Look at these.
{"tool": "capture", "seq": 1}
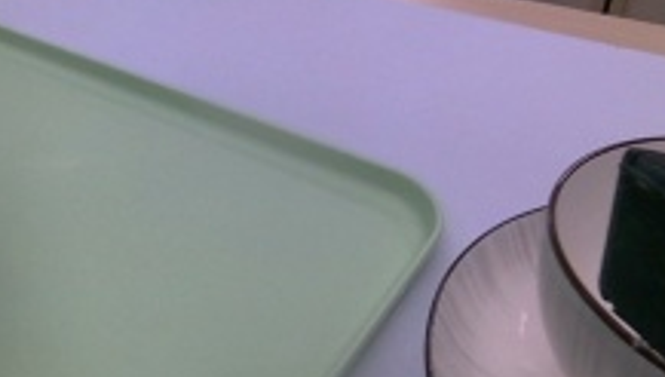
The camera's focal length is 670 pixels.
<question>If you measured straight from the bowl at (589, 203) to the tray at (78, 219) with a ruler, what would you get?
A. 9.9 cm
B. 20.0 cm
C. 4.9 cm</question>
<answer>B.</answer>
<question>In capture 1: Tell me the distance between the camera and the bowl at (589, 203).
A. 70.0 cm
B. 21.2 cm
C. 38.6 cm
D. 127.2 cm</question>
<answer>B.</answer>
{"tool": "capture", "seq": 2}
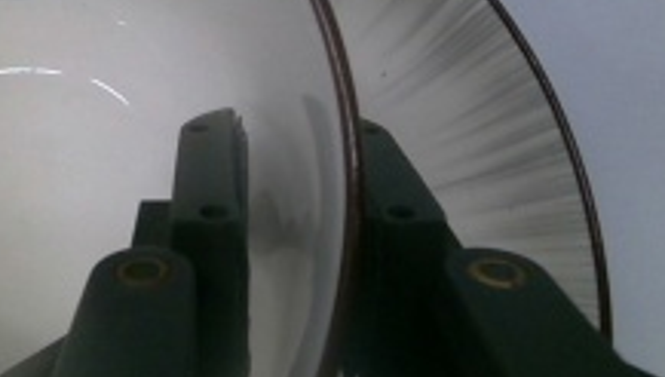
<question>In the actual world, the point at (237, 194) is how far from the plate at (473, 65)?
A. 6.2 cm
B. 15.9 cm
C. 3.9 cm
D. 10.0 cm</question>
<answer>A.</answer>
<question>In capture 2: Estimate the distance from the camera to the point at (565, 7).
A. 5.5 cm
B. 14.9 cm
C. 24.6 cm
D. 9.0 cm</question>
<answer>B.</answer>
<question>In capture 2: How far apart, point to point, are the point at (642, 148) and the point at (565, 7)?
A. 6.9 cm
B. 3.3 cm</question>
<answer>B.</answer>
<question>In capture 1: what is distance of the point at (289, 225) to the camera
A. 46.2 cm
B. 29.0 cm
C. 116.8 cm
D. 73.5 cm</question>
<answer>B.</answer>
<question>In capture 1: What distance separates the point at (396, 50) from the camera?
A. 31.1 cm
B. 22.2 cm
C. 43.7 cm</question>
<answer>C.</answer>
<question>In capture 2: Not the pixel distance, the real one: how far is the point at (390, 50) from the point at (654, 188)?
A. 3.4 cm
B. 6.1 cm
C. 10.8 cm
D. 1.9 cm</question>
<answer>B.</answer>
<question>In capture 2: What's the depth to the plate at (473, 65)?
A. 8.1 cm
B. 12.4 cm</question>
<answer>B.</answer>
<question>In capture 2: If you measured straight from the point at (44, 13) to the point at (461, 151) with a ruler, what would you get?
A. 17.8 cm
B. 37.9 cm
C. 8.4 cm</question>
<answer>C.</answer>
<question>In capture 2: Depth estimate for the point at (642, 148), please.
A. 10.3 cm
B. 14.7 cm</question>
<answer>B.</answer>
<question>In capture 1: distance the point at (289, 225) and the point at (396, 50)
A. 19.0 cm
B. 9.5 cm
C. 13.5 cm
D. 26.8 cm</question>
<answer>A.</answer>
